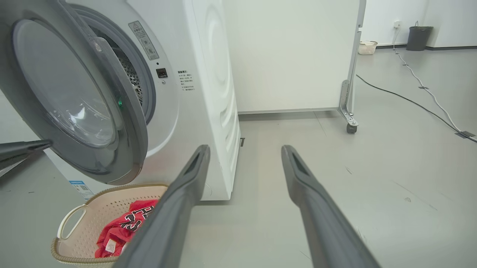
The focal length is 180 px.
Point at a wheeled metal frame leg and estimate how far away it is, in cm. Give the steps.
Location: (351, 127)
Edge pixels: (341, 85), (351, 133)
Span in the image = √((351 - 341)² + (133 - 85)²) = 49 px
Real span ≈ 27.0 cm
Distance from the camera = focal length × real span / span in the image = 180 × 27.0 / 49 = 99.2 cm
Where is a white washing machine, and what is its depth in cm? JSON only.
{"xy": [116, 81], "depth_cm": 27.4}
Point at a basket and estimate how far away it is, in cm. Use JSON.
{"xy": [73, 246], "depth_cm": 48.9}
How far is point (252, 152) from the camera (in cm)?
94.4
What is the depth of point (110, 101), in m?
0.288
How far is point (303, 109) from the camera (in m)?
1.097
